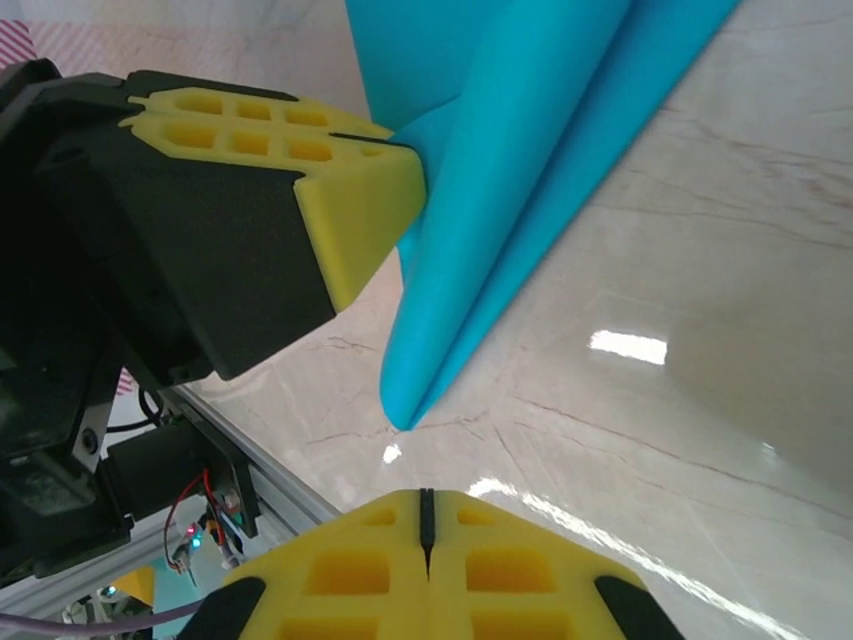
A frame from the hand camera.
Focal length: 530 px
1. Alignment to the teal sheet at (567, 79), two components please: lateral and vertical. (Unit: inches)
0.9 inches right, 2.8 inches up
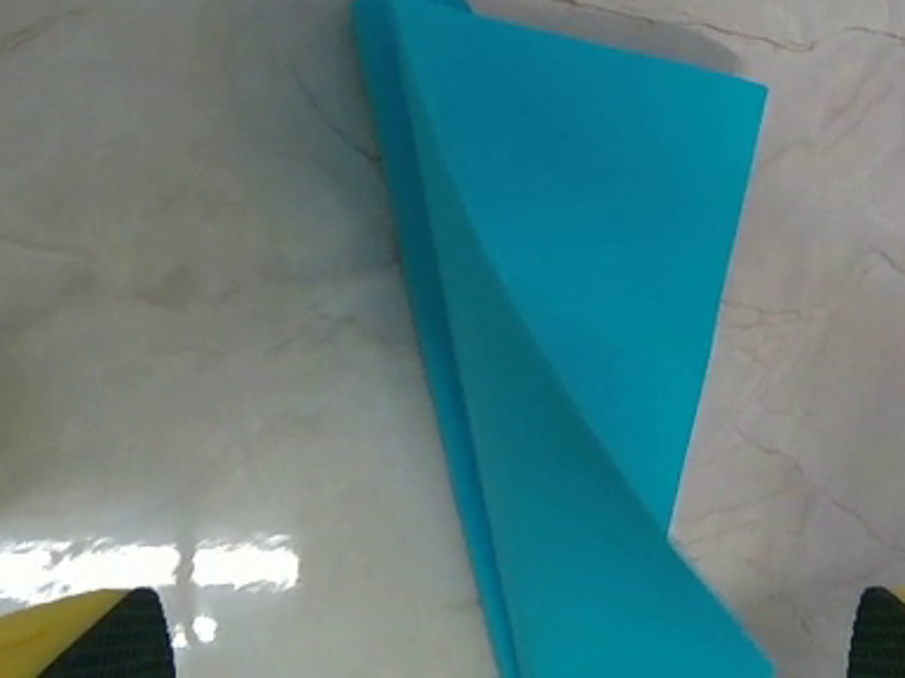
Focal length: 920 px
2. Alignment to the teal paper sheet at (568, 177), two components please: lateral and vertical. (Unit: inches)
0.4 inches right, 1.0 inches up
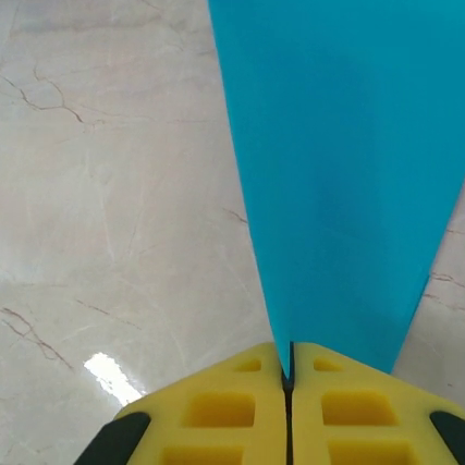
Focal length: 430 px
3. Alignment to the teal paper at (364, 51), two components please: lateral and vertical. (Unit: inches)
0.9 inches right, 2.2 inches up
